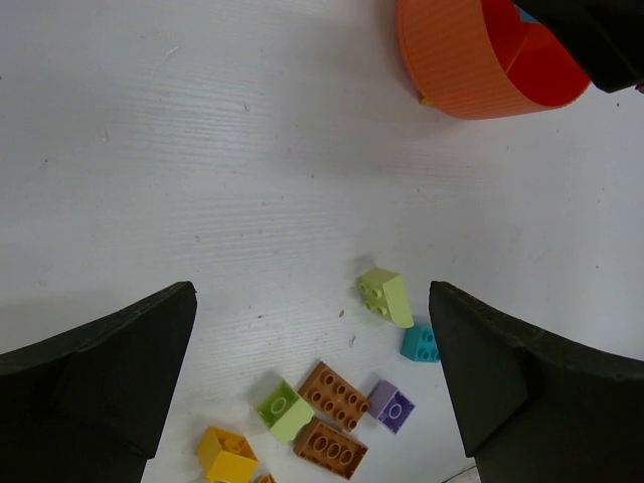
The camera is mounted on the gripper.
* **3D distance between the point at (268, 409) and the point at (606, 184) (inches):** 19.3
* **the point at (606, 184) behind the point at (146, 436) (depth) (inches):** 15.0
* **the point at (324, 226) z distance from camera (inches):** 12.0
